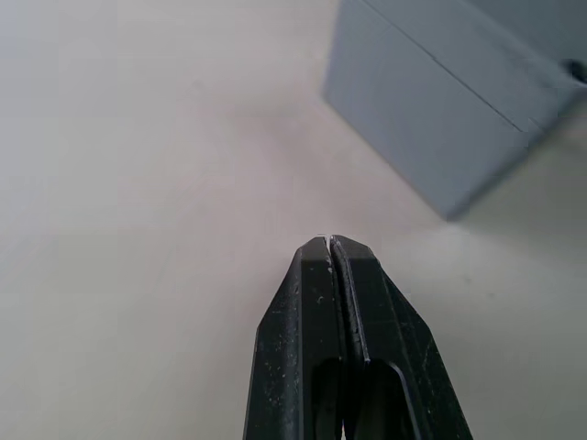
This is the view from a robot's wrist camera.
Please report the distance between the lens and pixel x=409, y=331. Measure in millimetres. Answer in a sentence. The distance from the camera to pixel x=409, y=331 is 63 mm.
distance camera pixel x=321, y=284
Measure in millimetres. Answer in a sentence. The depth of pixel x=321, y=284 is 70 mm.
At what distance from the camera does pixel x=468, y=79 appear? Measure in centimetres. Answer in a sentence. Relative to the camera, pixel x=468, y=79 sits at a depth of 9.1 cm.
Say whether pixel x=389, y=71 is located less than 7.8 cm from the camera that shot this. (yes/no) No
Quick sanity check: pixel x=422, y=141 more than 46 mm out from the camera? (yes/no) Yes
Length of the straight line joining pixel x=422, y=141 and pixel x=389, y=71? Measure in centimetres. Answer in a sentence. Pixel x=422, y=141 and pixel x=389, y=71 sit about 2.4 cm from each other.
